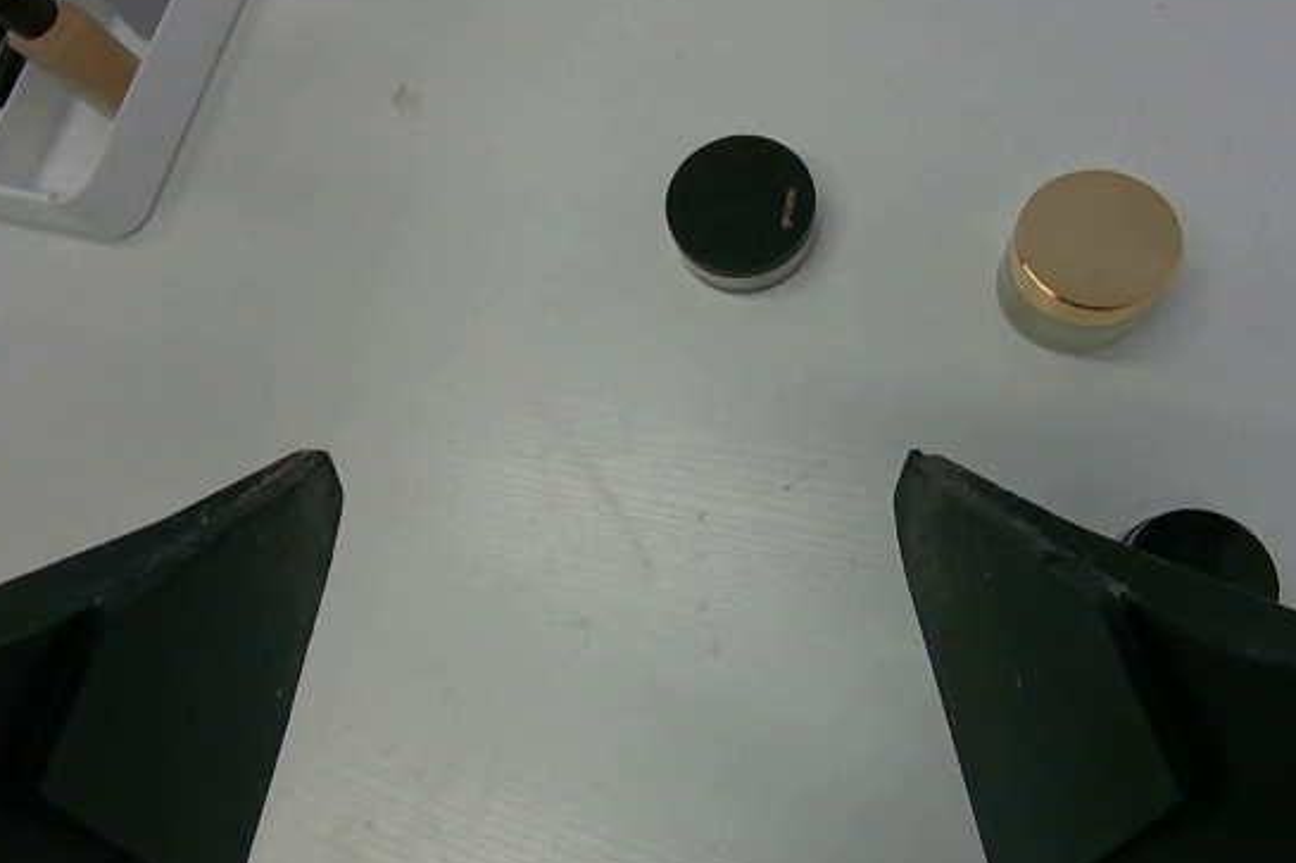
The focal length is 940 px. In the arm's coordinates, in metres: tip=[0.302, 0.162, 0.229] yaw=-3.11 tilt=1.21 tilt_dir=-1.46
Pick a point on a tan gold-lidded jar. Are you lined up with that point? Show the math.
Tan gold-lidded jar: at (1097, 248)
Going straight down, the gripper lands at: (744, 591)
Gap right in the picture ≈ 0.134 m
Gap up in the picture ≈ 0.109 m
Picture right, in the arm's axes = (cos(yaw), sin(yaw)) = (cos(-3.11), sin(-3.11)) = (-1.000, -0.032)
Picture up, in the arm's axes = (-sin(yaw), cos(yaw)) = (0.032, -1.000)
Move = gap right × picture right + gap up × picture up = 0.134 × (-1.000, -0.032) + 0.109 × (0.032, -1.000) = (-0.131, -0.113) m
New position = tip + move = (0.302, 0.162) + (-0.131, -0.113) = (0.171, 0.049) m
Distance to move = √((-0.131)² + (-0.113)²) = 0.173 m
Lined up (within 0.02 m)? 0.173 ≥ 0.02, so no
